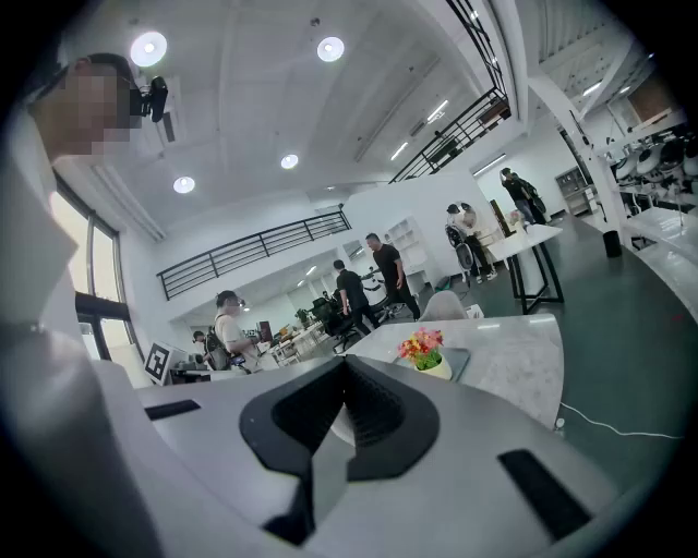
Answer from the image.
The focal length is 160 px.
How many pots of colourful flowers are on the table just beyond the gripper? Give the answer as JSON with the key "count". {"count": 1}
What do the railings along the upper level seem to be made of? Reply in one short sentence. The railings seem to be made of black-painted metal.
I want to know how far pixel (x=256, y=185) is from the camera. 4.45 meters.
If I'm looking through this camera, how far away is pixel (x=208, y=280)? 3.44 meters.
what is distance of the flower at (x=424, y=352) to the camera 0.49 meters.
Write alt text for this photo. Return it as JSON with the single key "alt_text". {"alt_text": "Fisheye view past a black gripper into a bright, white-walled workspace with several people standing around, tables, and an upper level with railings."}
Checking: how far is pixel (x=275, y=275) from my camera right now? 4.47 meters.
